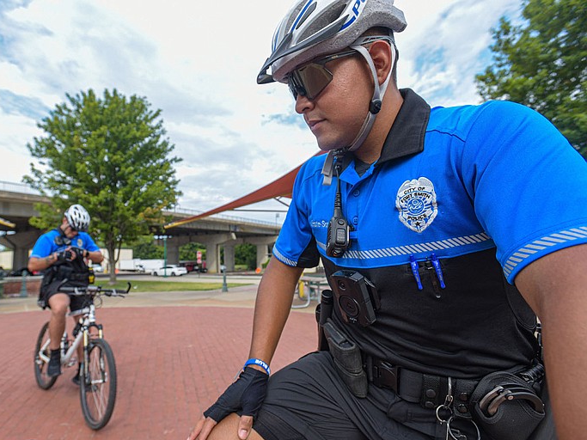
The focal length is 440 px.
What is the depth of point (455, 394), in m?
0.695
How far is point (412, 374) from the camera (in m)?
0.722
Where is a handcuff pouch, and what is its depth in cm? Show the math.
Pixel: (506, 408)
Opposite edges: (484, 377), (528, 437)
Size in the image = sqrt((528 - 484)**2 + (437 - 377)**2) = 74 px
True size ~ 11.1 cm
Depth = focal length * true size / size in the image = 440 * 11.1 / 74 = 66.0 cm
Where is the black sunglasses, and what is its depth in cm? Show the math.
Pixel: (314, 76)
Opposite edges: (291, 93), (351, 49)
Size in the image = sqrt((351 - 291)**2 + (93 - 49)**2) = 74 px
True size ~ 13.2 cm
Depth = focal length * true size / size in the image = 440 * 13.2 / 74 = 78.5 cm
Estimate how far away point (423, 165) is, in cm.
70.0
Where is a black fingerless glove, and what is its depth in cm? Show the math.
Pixel: (241, 395)
Opposite edges: (211, 418), (267, 375)
Size in the image = sqrt((267 - 211)**2 + (418 - 375)**2) = 71 px
True size ~ 12.2 cm
Depth = focal length * true size / size in the image = 440 * 12.2 / 71 = 75.6 cm
